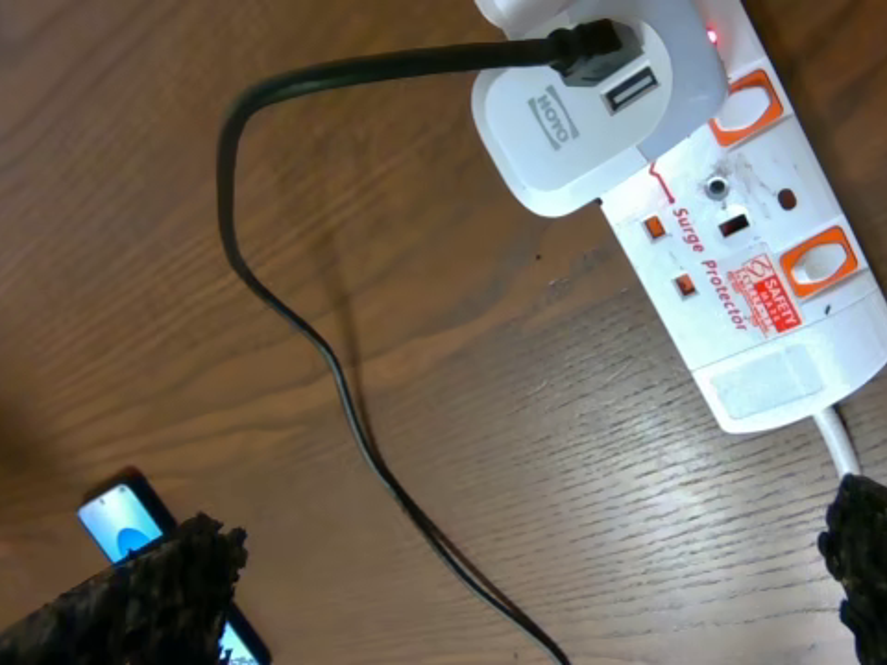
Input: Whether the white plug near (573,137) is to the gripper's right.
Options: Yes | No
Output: Yes
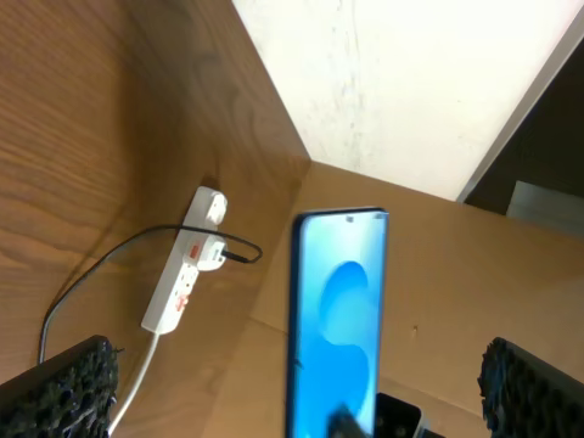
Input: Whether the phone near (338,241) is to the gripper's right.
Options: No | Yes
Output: Yes
